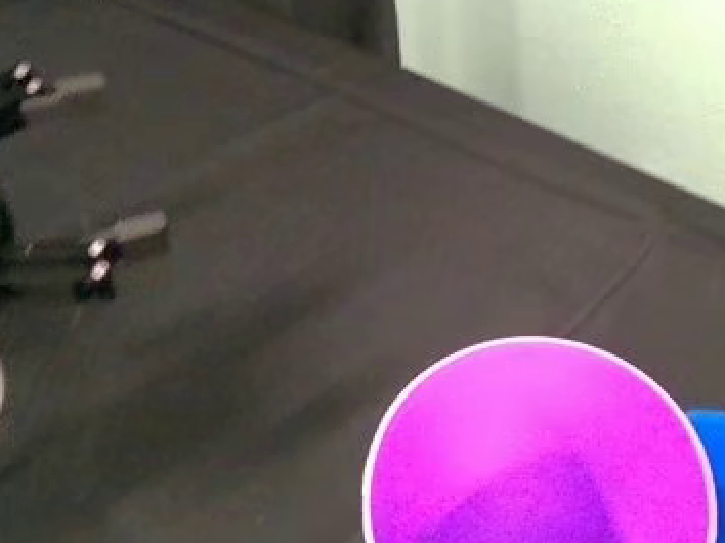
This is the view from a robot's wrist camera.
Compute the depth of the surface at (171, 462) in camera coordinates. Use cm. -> 37.0 centimetres.
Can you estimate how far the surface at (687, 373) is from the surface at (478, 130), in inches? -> 9.3 inches.
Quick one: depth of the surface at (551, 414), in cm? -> 16.8 centimetres.
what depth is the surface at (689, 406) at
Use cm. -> 35.5 centimetres.
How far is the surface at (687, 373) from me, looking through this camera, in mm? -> 369 millimetres.
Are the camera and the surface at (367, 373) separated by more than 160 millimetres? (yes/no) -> Yes.
